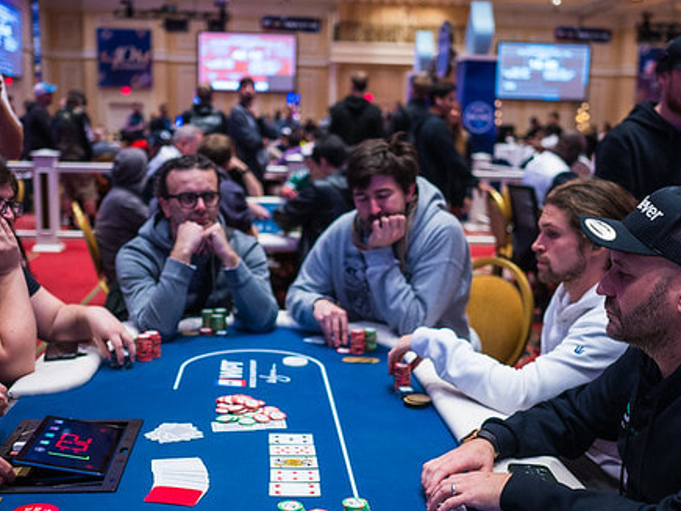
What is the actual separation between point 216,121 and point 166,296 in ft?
16.6

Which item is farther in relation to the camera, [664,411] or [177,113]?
[177,113]

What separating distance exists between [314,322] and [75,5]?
652 inches

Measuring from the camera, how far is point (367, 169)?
2.94m

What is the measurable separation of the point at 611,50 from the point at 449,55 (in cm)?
989

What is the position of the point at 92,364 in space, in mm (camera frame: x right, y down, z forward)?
(-766, 339, 2344)

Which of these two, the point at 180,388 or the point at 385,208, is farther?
the point at 385,208

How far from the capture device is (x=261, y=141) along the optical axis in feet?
27.7

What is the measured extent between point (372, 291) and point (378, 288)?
41 millimetres

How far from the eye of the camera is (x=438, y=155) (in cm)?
650

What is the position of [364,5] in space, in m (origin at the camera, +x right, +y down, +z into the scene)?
(0.54, -5.64, 17.90)

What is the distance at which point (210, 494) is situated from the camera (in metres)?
1.53

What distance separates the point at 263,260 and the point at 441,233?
0.75m

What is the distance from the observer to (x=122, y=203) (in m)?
4.58

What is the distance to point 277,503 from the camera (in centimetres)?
149

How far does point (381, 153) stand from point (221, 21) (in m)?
15.1

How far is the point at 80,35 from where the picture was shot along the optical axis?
17508mm

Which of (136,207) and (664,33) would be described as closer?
(136,207)

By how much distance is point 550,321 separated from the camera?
2594mm

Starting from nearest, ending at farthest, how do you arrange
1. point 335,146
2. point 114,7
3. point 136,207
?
point 136,207
point 335,146
point 114,7

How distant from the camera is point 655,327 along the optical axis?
1.57m

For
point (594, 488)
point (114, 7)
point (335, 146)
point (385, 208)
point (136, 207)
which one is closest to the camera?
point (594, 488)

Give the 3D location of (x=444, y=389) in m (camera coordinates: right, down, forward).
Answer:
(0.30, 0.39, 2.22)
